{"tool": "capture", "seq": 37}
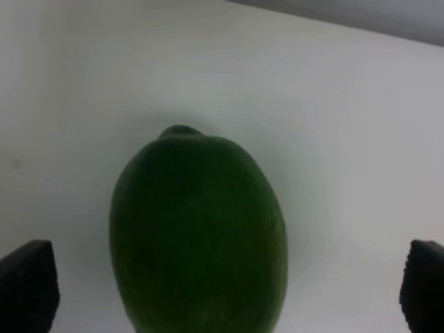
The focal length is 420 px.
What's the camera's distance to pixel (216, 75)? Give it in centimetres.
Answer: ~18.8 centimeters
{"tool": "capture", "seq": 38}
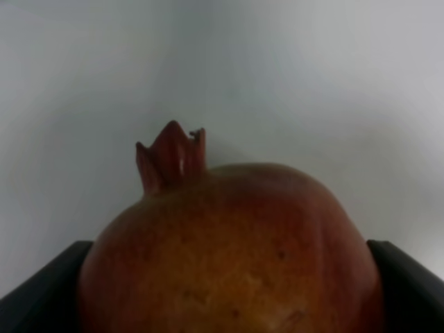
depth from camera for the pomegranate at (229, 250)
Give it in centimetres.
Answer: ~7.6 centimeters
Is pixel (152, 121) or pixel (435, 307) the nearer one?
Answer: Pixel (435, 307)
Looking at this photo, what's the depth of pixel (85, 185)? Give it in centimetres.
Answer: ~13.1 centimeters
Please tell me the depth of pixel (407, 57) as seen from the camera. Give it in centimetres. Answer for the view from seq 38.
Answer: ~12.3 centimeters
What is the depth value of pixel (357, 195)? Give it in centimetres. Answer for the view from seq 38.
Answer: ~12.4 centimeters
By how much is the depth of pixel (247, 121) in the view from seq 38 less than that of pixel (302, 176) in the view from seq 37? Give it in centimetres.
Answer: 5.2 centimeters
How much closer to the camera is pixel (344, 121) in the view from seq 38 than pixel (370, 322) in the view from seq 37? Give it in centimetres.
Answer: 4.4 centimeters
